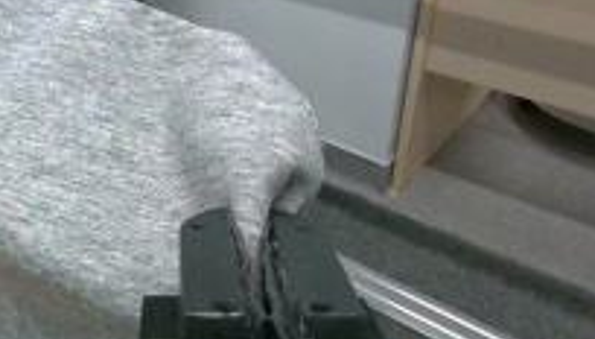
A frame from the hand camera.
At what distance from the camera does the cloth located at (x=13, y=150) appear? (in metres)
About 0.12 m.
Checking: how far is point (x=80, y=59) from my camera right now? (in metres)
I'd estimate 0.14 m.
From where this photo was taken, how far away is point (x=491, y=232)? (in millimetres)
That's 1474 mm.
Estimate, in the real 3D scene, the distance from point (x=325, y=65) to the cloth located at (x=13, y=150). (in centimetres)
Best guess: 141 cm.
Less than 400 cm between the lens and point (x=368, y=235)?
yes
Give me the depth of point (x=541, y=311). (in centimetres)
Around 129 cm.
